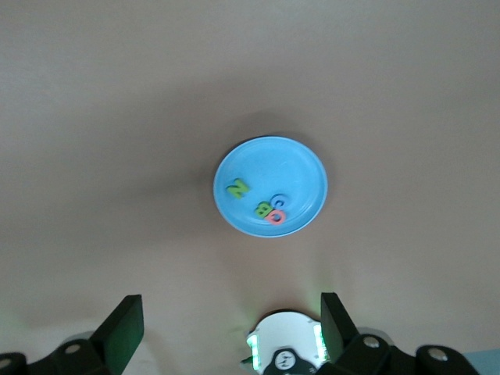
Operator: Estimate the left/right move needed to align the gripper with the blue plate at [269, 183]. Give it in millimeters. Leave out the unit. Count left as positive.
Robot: -47
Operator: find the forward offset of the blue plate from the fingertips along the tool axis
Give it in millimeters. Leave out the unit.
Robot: 392
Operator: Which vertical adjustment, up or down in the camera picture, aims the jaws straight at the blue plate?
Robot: up
